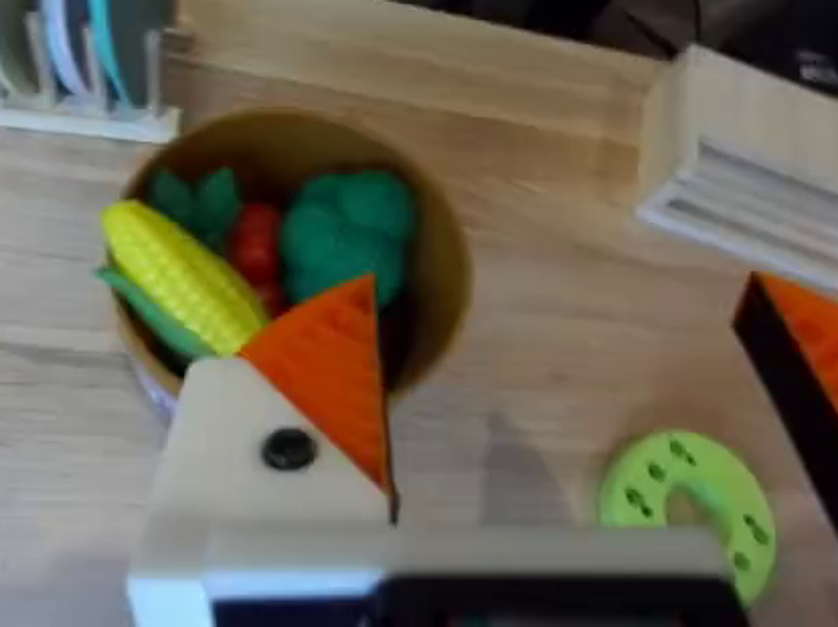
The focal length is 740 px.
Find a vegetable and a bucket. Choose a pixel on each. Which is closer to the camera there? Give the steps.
Vegetable: at (175, 278), depth ≈ 24.8 cm
Bucket: at (288, 245), depth ≈ 29.8 cm
Depths: 24.8 < 29.8
Answer: vegetable
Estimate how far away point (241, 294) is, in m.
0.256
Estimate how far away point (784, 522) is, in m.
0.391
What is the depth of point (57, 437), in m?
0.323
